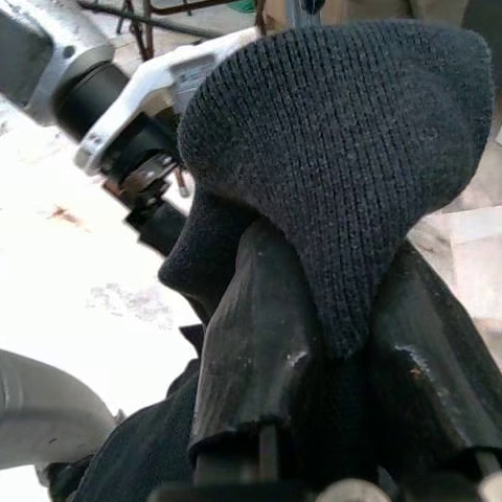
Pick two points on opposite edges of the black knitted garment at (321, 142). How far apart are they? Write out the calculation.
Actual size: about 4.0 cm
Opposite edges: (213, 73), (429, 212)
Size in pixels = sqrt((429 - 213)^2 + (212 - 73)^2) = 257 px
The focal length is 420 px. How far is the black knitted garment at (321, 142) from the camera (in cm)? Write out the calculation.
Distance = focal length * actual size / size in pixels = 420 * 4.0 / 257 = 6.5 cm
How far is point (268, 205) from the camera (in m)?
0.068
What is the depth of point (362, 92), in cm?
6.3
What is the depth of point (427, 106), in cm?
6.5
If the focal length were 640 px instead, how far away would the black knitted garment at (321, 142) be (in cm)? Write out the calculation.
Distance = focal length * actual size / size in pixels = 640 * 4.0 / 257 = 10.0 cm
